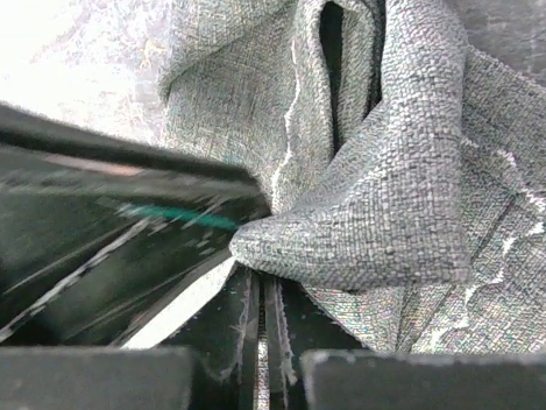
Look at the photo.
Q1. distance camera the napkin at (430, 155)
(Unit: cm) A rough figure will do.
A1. I'd say 10 cm.

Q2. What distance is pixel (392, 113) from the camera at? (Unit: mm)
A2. Around 112 mm.

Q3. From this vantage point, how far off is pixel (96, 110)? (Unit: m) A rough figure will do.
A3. Roughly 0.26 m from the viewpoint.

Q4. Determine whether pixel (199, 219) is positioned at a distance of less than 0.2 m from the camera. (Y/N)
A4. Y

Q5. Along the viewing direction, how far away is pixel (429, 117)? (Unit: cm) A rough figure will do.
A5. Roughly 11 cm from the viewpoint.

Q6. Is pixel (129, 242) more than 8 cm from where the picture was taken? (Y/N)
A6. Y

